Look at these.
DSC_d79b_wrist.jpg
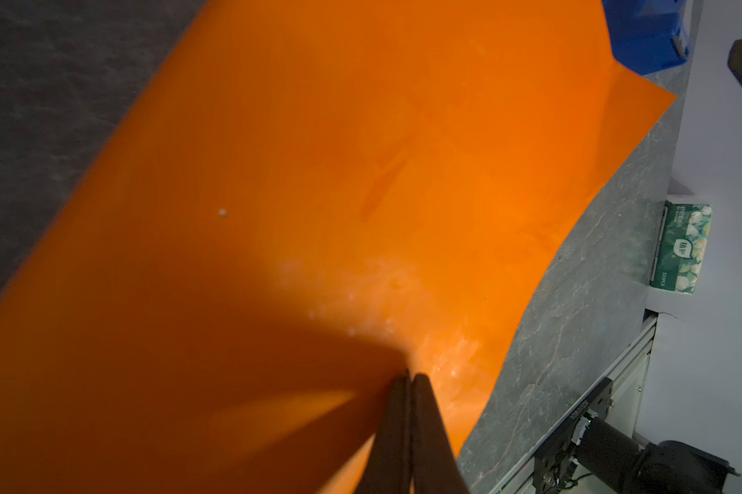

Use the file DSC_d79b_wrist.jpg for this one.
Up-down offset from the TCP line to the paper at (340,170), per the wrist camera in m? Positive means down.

-0.069

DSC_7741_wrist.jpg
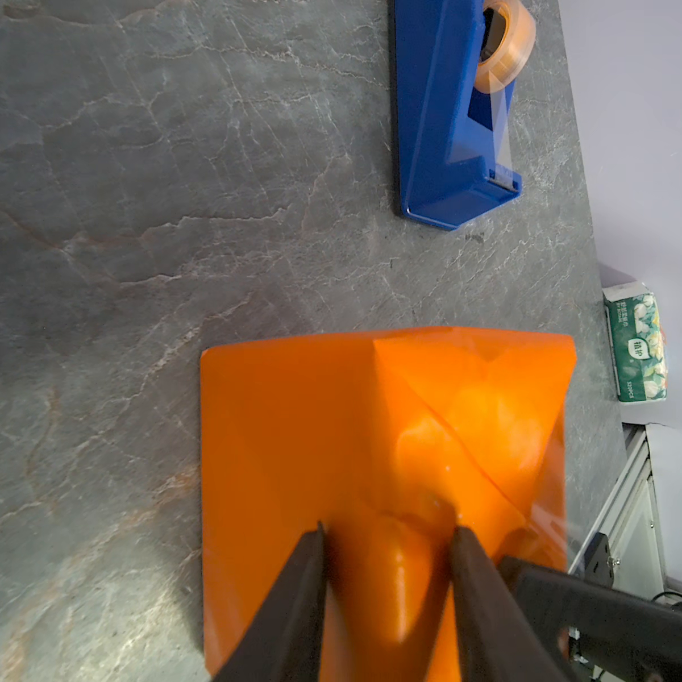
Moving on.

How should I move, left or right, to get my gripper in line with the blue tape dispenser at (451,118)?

right

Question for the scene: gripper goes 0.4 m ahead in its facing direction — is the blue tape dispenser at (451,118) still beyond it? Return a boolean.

False

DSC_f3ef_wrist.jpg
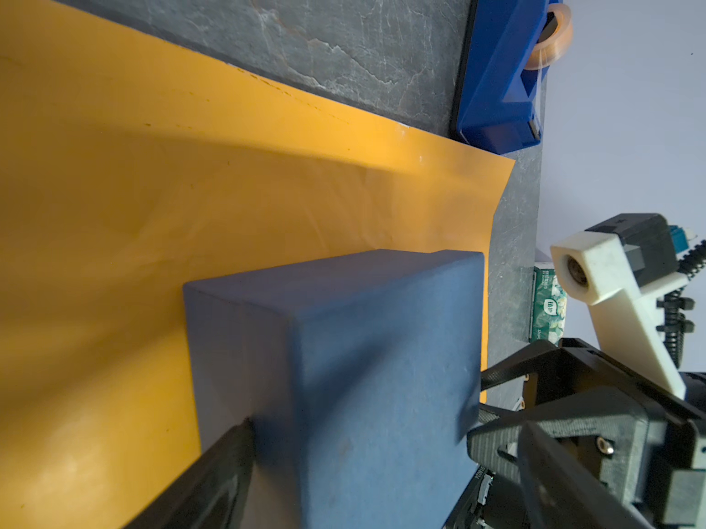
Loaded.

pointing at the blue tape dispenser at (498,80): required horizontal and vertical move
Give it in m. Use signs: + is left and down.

-0.106, -0.104

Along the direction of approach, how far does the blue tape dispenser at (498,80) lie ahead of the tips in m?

0.239

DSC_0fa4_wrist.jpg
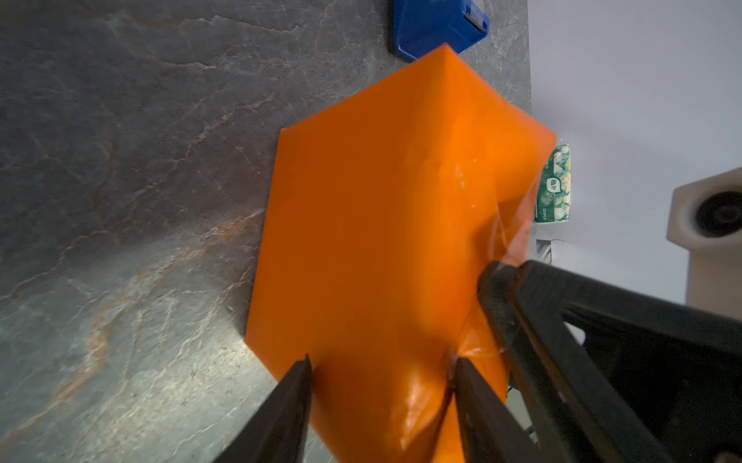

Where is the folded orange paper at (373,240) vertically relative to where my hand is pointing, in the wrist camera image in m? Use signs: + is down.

-0.043

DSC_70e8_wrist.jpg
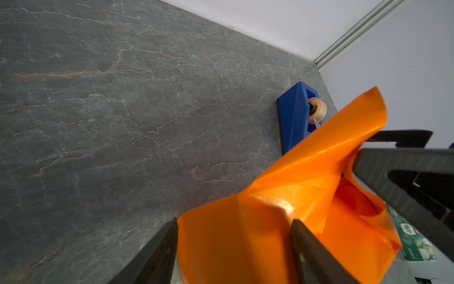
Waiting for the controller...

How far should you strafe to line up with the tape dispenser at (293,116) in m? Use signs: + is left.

-0.130

